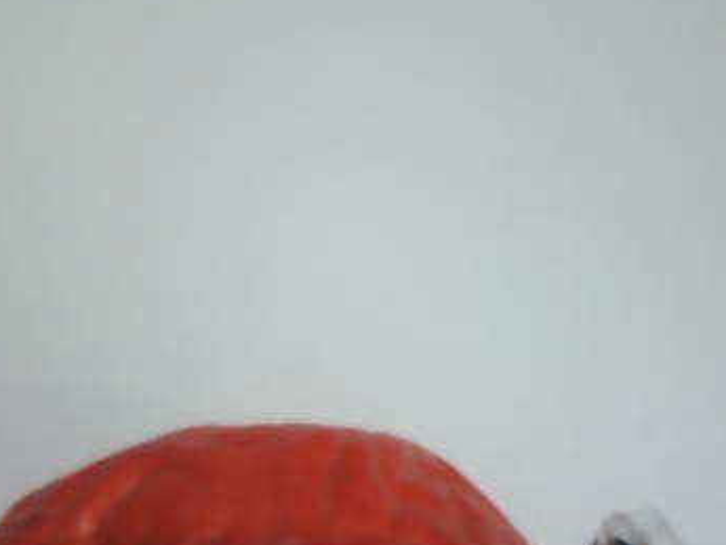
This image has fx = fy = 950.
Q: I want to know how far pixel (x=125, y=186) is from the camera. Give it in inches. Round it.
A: 8
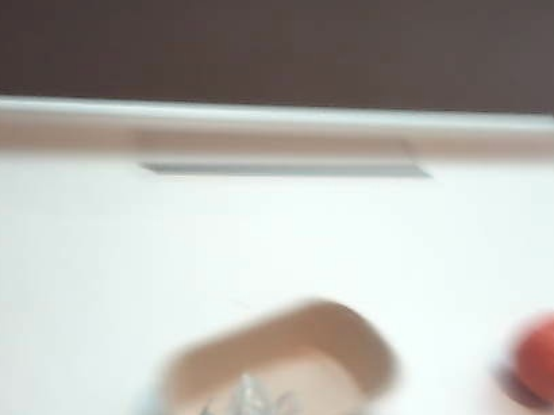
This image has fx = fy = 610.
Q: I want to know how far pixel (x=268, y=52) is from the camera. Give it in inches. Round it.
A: 32
